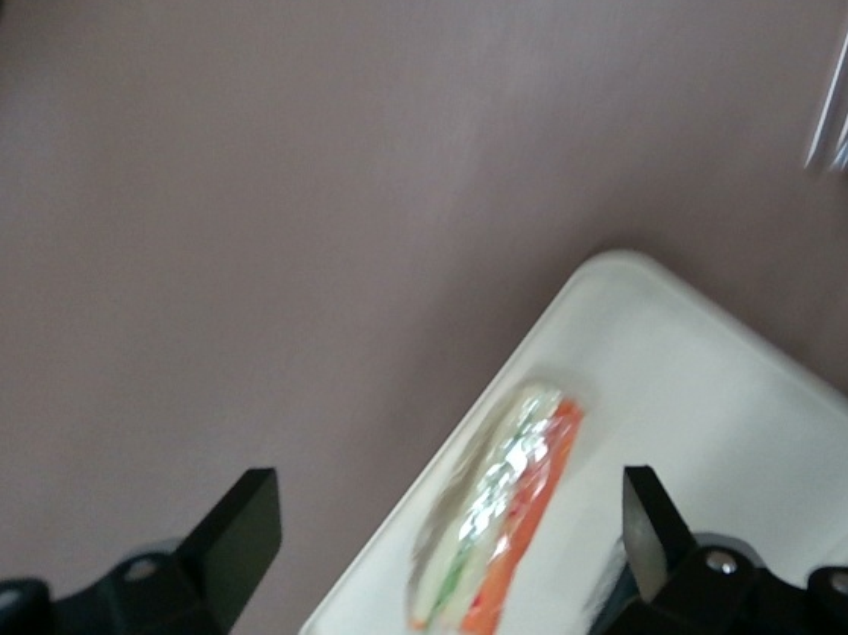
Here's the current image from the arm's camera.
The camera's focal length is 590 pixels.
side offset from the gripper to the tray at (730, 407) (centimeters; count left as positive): -16
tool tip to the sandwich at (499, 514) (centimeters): 20
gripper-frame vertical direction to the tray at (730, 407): down
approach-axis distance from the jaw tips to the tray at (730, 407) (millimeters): 201
